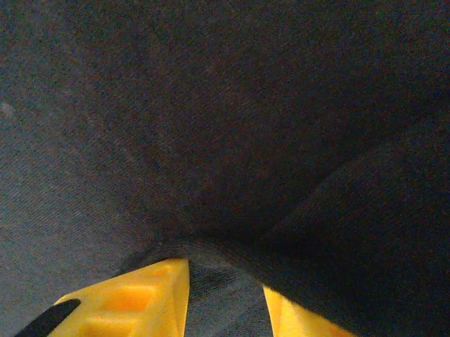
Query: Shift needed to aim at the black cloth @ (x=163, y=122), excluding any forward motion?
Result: left 1.5 cm, up 5.4 cm
